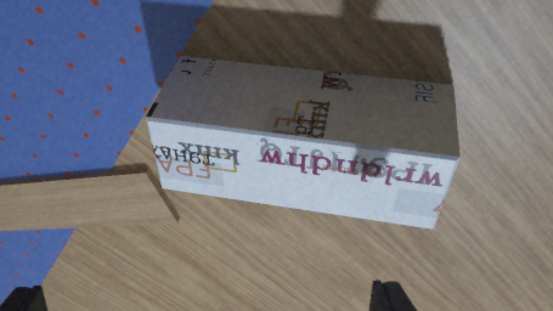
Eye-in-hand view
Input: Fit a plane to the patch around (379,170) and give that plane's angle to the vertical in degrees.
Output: 90 degrees
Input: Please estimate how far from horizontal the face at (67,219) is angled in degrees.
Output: 0 degrees
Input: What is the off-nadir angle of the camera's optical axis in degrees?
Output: 45 degrees
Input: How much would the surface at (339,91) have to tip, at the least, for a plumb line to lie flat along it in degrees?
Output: 0 degrees
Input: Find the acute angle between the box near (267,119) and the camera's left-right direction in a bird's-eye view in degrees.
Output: 0 degrees
